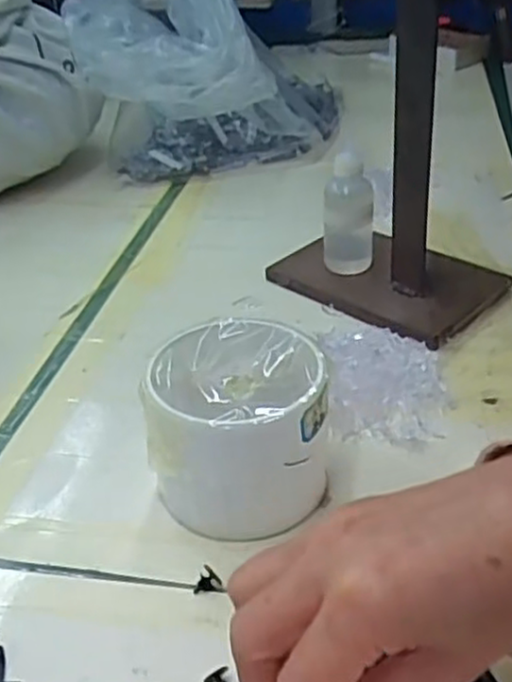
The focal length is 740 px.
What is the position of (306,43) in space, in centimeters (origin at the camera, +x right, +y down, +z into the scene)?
(8.4, -49.5, 122.6)

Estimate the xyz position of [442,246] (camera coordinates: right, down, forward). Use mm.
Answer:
(143, -73, 569)

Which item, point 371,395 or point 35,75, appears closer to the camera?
point 371,395

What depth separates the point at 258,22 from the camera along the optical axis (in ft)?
4.008

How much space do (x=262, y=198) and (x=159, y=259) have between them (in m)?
0.162

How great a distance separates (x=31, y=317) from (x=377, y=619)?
38.2 cm

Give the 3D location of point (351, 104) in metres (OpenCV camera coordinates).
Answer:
(0.117, -0.289, 0.901)

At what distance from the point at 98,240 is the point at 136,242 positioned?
47mm

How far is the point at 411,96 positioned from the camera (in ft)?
1.495

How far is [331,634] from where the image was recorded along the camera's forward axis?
215 mm

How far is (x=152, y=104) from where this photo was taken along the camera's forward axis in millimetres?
687

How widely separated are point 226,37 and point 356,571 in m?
0.566

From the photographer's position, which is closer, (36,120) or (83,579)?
(83,579)

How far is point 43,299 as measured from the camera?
0.551m

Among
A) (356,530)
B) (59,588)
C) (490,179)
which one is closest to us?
(356,530)

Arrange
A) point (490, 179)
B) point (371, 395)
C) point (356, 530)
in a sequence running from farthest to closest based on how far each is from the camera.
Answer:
point (490, 179), point (371, 395), point (356, 530)

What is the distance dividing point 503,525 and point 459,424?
0.636ft

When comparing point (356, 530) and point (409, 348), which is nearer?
point (356, 530)

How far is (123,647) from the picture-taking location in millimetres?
309

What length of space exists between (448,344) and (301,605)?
27.8 cm

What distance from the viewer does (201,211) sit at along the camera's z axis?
2.191 ft

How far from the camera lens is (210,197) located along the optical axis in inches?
27.78

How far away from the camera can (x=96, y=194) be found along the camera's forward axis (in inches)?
28.39
